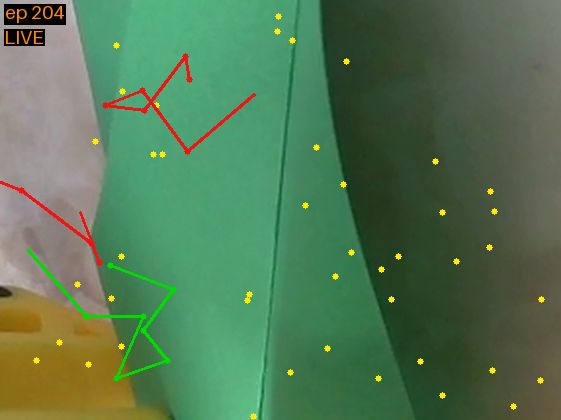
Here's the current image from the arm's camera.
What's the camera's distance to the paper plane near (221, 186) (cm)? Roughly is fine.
10 cm
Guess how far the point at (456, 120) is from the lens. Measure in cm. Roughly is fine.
9 cm
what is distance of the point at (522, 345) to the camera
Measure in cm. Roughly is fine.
9 cm
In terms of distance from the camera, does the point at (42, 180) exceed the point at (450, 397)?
Yep
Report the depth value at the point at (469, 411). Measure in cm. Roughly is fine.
10 cm
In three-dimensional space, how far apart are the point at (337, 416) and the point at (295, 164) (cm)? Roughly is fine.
3 cm
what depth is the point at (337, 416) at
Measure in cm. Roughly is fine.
10 cm
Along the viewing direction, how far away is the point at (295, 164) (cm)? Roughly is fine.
9 cm
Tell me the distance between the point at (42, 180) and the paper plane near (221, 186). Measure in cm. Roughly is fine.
10 cm
